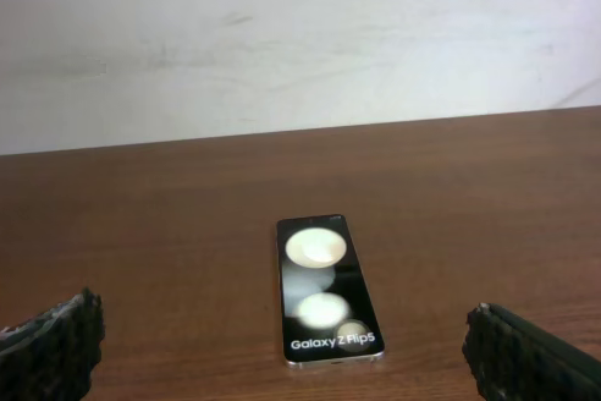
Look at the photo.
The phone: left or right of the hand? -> Right, no doubt.
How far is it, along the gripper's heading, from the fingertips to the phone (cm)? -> Something like 15.4 centimeters.
